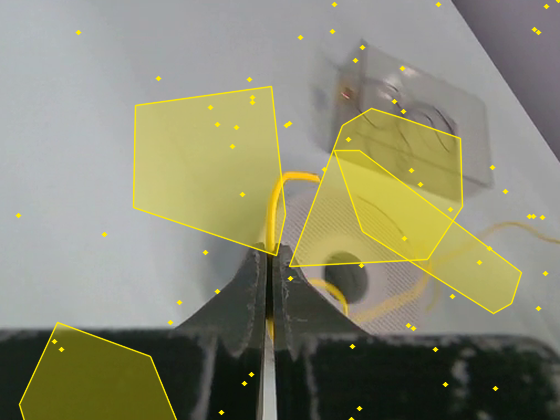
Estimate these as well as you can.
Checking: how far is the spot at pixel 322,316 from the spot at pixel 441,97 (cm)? That's roughly 69.9 cm.
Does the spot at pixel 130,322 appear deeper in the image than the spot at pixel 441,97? no
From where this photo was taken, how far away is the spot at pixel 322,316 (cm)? Estimated at 8.6 cm.
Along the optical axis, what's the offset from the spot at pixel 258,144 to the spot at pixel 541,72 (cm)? 30.1 cm farther.
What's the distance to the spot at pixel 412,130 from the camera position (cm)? About 66.5 cm.
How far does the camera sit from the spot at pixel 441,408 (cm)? Close to 3.1 cm.
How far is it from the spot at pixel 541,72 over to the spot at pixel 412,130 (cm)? Best guess: 38.8 cm.
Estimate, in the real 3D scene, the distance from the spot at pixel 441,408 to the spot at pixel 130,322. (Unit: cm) I get 41.5 cm.
